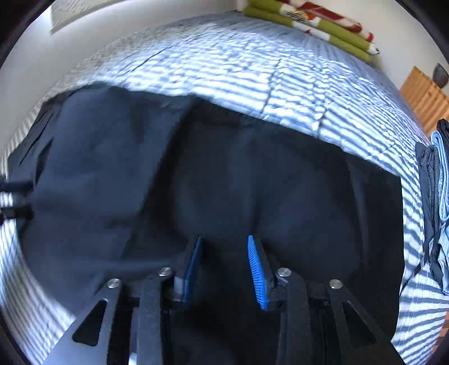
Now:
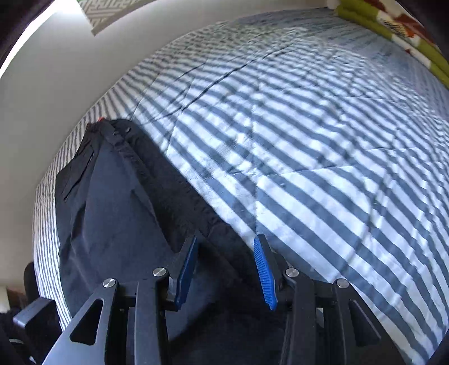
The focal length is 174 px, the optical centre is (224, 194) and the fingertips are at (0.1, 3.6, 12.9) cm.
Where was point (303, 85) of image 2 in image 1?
[213, 49]
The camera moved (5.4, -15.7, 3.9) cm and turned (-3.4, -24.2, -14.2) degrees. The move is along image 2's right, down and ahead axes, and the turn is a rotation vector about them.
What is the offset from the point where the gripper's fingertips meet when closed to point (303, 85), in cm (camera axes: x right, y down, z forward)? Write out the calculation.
Match in image 1: (213, 49)
Lens distortion: too large to triangulate
Depth ≈ 19.0 cm
Right of the camera ≈ 11.0 cm
Down from the camera ≈ -15.2 cm
Offset = (right, down, depth) - fingertips = (11.0, -15.2, 19.0) - (0.1, 3.6, 12.9) = (10.9, -18.8, 6.1) cm
Would closing now pinch that exact spot? no
